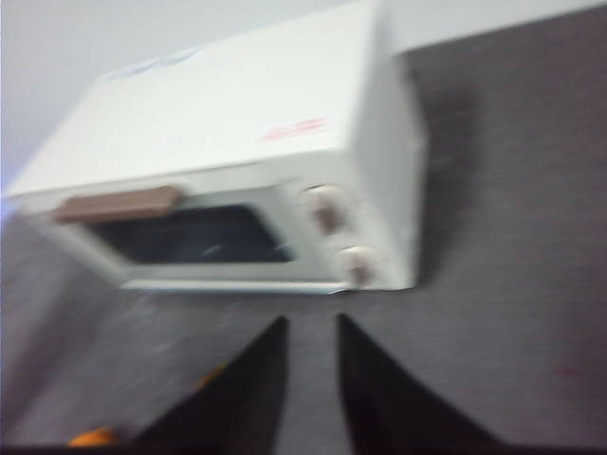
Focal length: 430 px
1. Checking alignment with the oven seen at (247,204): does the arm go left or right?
left
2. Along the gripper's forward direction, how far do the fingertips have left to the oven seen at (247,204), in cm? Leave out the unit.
21.5
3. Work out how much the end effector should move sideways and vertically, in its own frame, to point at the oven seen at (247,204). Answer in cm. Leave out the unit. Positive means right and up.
-5.1, -3.3
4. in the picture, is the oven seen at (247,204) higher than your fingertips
yes
